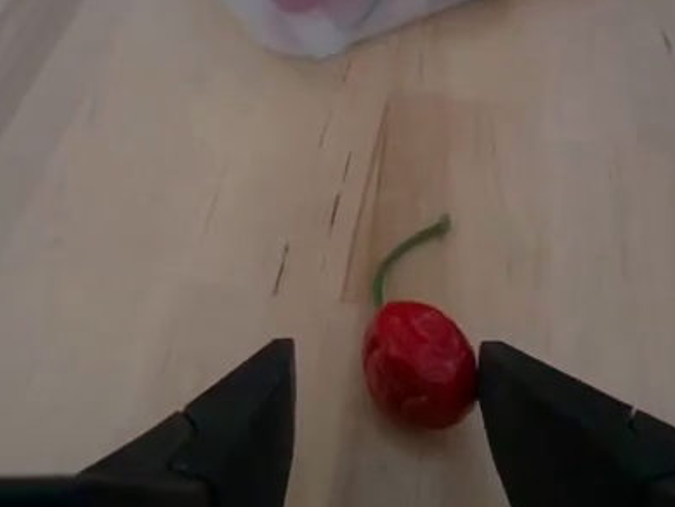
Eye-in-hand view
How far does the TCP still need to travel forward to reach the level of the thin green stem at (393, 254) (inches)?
1.6 inches.
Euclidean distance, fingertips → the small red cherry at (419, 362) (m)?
0.007 meters.
